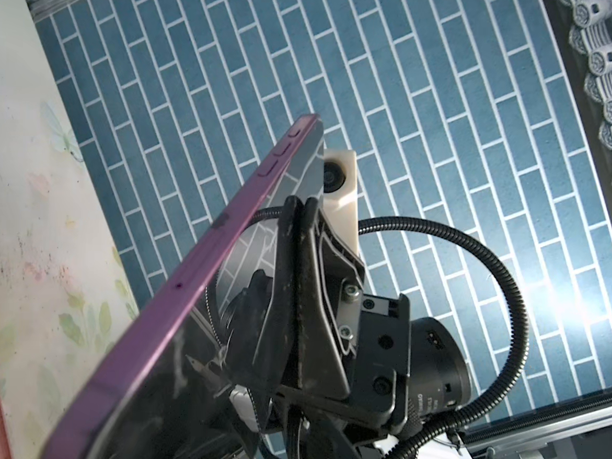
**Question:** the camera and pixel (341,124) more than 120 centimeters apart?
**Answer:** No

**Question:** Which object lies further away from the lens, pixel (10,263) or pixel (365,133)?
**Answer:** Pixel (365,133) is the more distant one.

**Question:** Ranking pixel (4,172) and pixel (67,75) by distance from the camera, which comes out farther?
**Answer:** It would be pixel (67,75).

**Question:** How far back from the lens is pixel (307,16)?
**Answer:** That's 65.2 centimeters.

